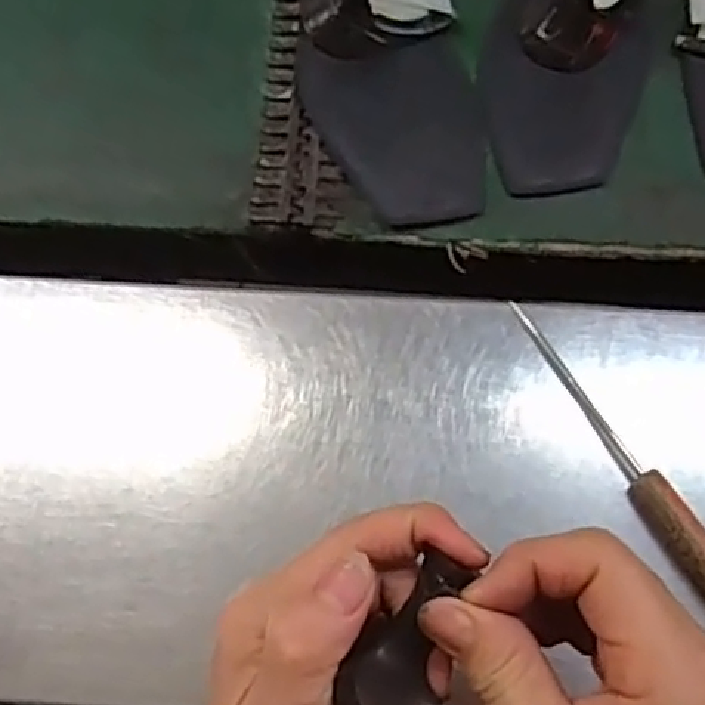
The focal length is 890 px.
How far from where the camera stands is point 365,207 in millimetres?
466

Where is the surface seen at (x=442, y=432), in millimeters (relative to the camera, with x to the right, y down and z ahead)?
(42, 38, 405)

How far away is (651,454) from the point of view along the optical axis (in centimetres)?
39.1

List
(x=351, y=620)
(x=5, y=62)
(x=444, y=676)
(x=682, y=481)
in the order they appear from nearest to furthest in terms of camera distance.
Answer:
(x=351, y=620) → (x=444, y=676) → (x=682, y=481) → (x=5, y=62)

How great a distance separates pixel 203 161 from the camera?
0.48 m

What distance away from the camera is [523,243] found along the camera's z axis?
1.484ft

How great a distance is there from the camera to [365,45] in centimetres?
48.5

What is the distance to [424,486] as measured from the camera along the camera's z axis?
39.9 cm

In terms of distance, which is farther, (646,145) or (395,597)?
(646,145)

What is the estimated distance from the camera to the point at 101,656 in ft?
1.30

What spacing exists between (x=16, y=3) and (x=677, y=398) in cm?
41.3

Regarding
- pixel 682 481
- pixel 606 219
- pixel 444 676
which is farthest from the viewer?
pixel 606 219

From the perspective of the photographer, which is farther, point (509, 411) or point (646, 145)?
point (646, 145)

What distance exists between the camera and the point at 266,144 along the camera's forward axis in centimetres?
48.0

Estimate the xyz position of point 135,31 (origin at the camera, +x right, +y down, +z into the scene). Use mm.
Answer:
(-113, -167, 510)

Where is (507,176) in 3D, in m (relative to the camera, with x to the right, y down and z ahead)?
(0.081, -0.088, 0.462)

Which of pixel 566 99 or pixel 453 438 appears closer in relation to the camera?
pixel 453 438

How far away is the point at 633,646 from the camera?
8.94 inches

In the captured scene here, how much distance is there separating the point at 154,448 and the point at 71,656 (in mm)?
100

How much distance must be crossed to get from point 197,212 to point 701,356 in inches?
10.24

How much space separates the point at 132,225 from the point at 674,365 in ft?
0.92

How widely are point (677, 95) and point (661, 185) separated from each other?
52 millimetres

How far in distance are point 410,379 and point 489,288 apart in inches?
2.98
